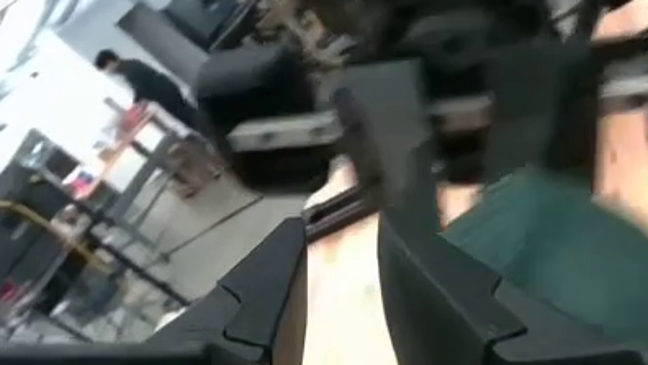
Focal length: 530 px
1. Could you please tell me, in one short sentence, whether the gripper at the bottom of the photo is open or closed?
The gripper is open, with a gap between its two dark fingers.
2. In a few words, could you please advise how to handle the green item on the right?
Approach slowly and grip it gently.
3. Estimate the camera's range to the spot at [570, 269]. In cm, please.
9.5 cm.
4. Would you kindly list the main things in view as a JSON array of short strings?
["dark gripper fingers", "black mechanical parts", "green item", "light wooden-looking surface", "person in dark clothing", "cluttered tables", "grey floor"]
5. Say the depth of pixel [593, 249]. In cm, please.
9.9 cm.
6. Judging by depth only, is pixel [517, 185] nearer to the viewer than pixel [15, 288]?
Yes.
